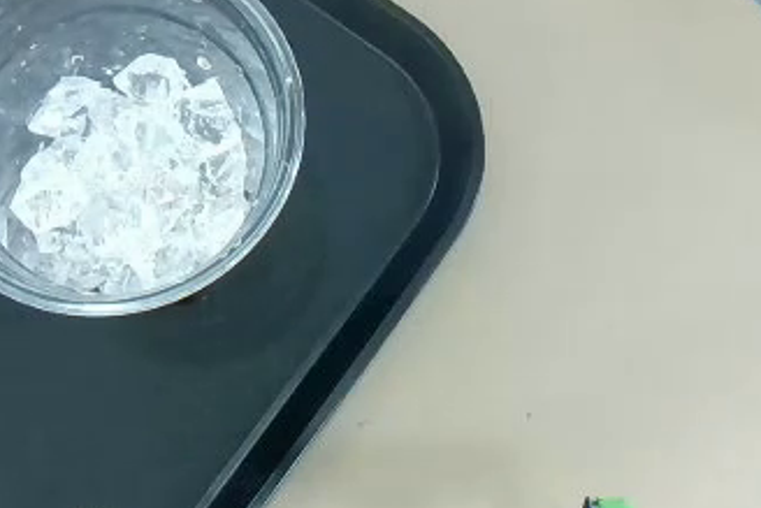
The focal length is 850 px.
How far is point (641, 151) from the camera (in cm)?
29.0
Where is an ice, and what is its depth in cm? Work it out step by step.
Pixel: (128, 200)
Opposite edges: (22, 175), (247, 175)
Apparent size = 247 - 22 = 225 px
True size: about 8.1 cm
Distance from the camera = focal length * true size / apparent size = 850 * 8.1 / 225 = 30.6 cm
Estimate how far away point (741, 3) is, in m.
0.30
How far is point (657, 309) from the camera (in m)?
0.28
